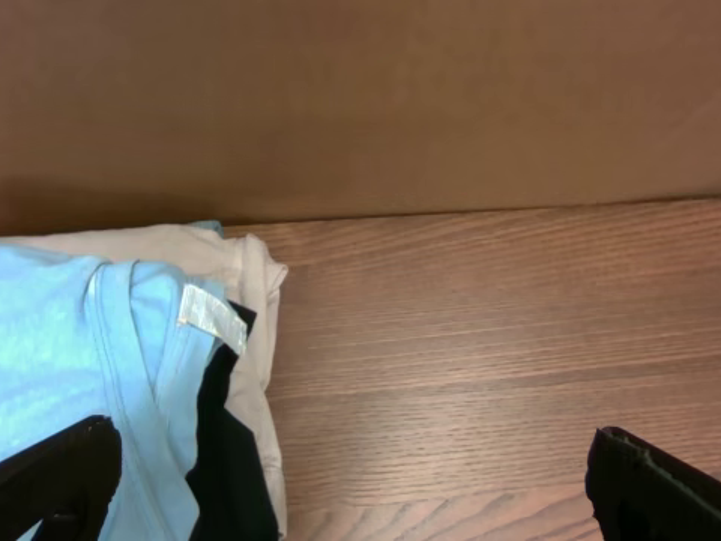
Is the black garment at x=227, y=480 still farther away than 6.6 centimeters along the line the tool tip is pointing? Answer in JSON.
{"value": true}
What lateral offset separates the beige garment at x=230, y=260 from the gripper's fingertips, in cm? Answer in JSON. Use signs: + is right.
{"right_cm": -10.0}
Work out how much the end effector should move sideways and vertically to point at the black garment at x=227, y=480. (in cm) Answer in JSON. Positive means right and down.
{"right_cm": -7.6, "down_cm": 16.3}
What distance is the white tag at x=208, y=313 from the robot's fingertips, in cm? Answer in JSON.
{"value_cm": 20.2}
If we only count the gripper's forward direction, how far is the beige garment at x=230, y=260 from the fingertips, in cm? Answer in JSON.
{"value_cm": 27.8}
